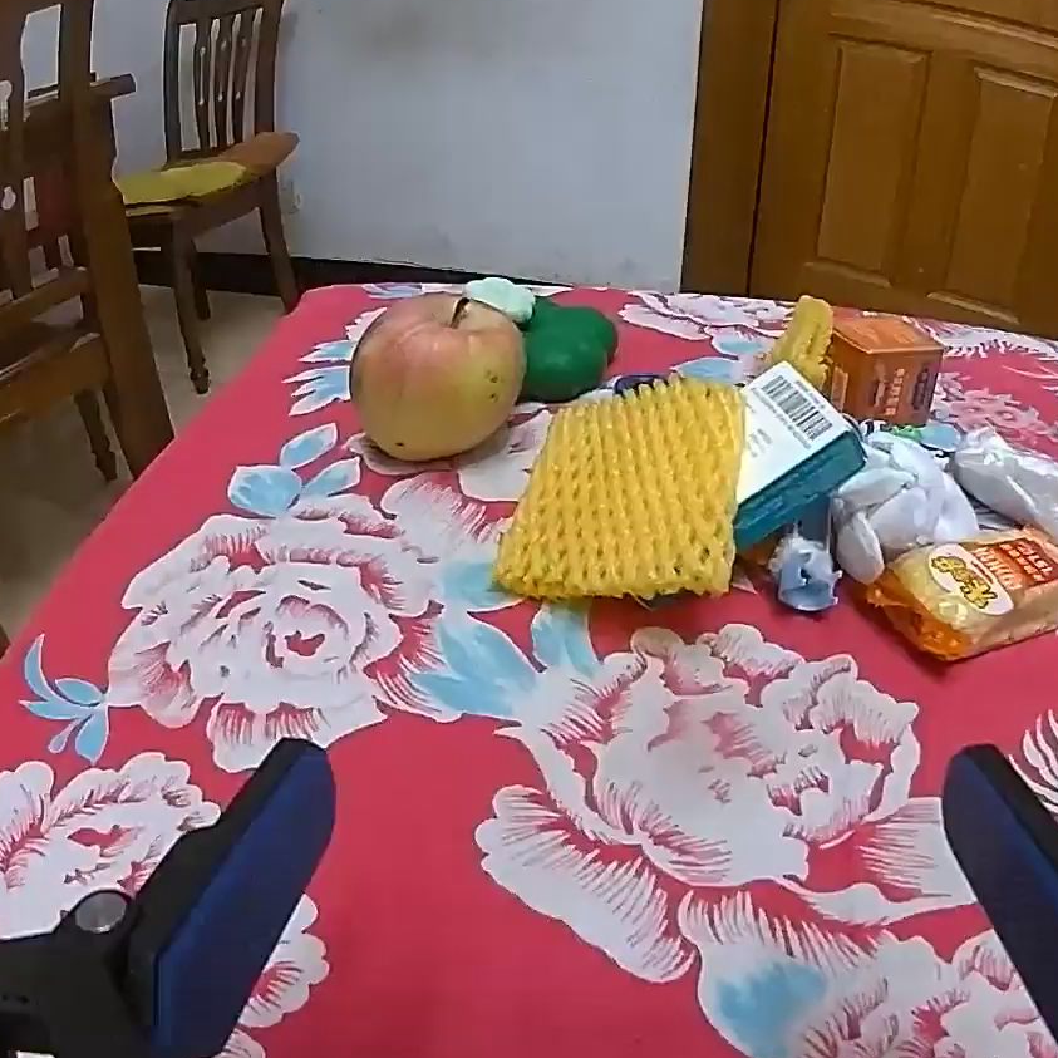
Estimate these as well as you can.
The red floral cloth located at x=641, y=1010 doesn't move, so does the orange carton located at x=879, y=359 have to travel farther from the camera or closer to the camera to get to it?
closer

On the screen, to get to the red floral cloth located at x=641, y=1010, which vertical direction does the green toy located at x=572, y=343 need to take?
down

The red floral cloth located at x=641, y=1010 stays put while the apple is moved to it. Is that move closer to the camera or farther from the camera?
closer

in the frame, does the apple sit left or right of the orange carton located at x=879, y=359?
left

